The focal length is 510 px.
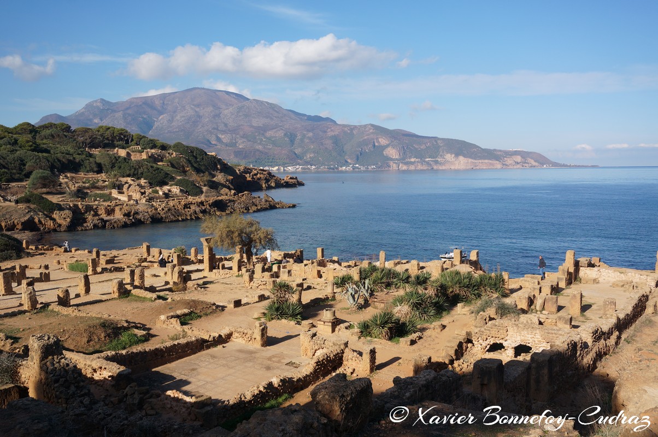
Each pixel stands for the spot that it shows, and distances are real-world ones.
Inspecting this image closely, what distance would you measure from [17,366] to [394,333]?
11121mm

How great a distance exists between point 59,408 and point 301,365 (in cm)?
661

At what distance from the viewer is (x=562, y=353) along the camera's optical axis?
43.3 feet

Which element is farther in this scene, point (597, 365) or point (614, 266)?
point (614, 266)

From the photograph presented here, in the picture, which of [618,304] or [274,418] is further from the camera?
[618,304]

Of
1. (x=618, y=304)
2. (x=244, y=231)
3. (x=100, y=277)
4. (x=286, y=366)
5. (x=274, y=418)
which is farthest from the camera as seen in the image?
(x=244, y=231)

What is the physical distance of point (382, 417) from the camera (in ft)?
29.2

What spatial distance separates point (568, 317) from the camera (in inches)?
664

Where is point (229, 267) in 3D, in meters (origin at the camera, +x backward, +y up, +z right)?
(-33.62, -3.21, -6.54)

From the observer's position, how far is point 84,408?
10141 millimetres

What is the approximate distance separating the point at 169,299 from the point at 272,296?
462 centimetres

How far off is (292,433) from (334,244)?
5313 cm

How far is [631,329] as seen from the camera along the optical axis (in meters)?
18.2

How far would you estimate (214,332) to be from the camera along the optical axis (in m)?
16.7

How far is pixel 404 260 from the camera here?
1332 inches

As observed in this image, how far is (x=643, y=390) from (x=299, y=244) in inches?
1902

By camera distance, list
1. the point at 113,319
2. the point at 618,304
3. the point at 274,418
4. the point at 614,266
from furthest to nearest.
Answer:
the point at 614,266 → the point at 618,304 → the point at 113,319 → the point at 274,418

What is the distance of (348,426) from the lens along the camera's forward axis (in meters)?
8.02

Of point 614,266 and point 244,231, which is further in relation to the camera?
point 614,266

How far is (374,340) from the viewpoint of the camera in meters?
17.1

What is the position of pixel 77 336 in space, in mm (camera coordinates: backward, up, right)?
(-16250, -3750, -7976)

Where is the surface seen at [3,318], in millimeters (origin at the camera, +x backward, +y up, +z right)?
(-19328, -3780, -12289)

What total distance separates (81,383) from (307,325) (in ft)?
29.2
